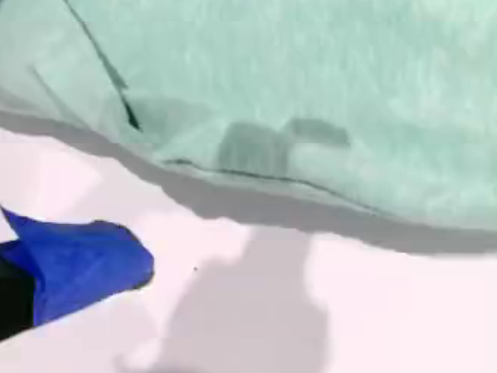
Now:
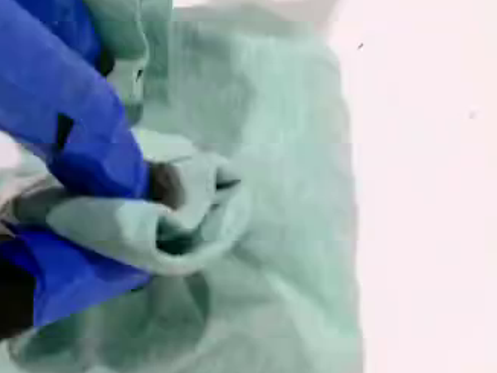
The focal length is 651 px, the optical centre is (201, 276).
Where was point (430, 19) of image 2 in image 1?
out of view
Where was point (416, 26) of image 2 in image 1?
out of view
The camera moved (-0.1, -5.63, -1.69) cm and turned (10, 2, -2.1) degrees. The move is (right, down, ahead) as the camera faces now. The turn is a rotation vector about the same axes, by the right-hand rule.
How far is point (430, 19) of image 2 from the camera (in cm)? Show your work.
In image 1: out of view, so can't triangulate
Depth: about 17.9 cm
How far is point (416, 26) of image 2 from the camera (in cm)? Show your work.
In image 1: out of view, so can't triangulate
Depth: about 18.0 cm
